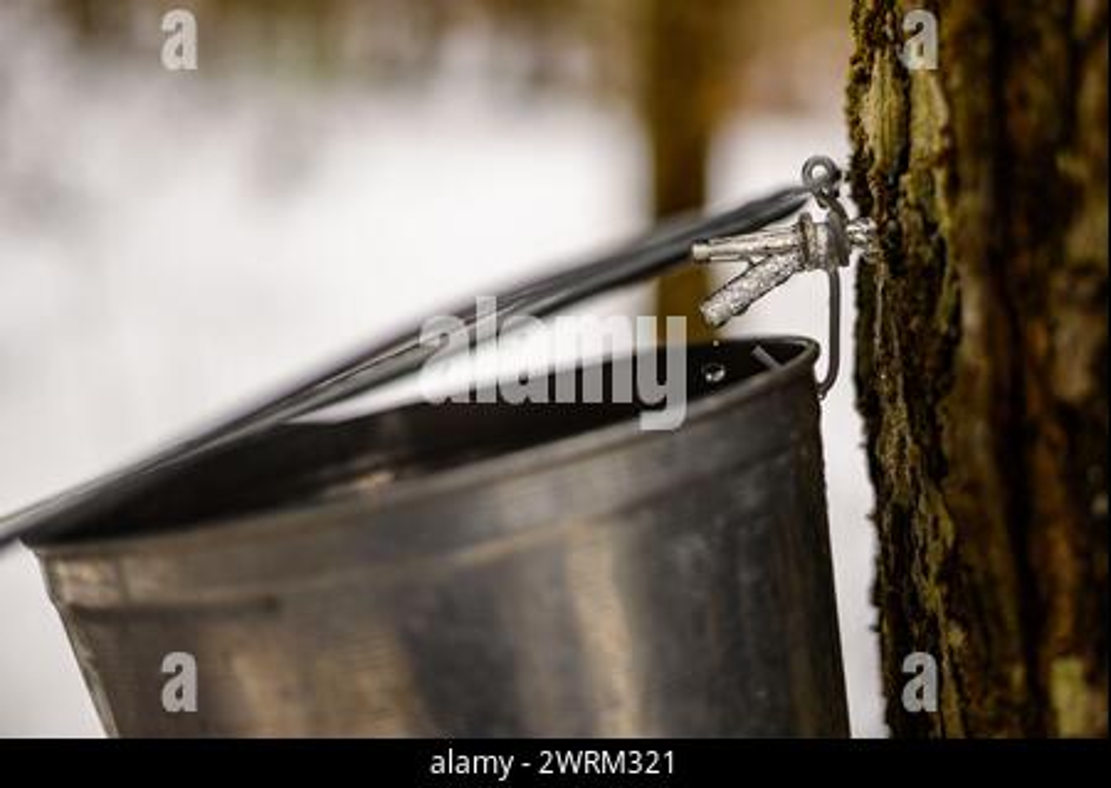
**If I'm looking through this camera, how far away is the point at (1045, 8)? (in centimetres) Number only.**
73.3

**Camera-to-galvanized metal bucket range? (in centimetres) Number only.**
70.0

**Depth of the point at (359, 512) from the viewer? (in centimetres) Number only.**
68.5

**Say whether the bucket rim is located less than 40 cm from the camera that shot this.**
nope

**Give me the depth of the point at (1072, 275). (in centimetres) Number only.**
72.9

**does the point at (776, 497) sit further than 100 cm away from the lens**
nope

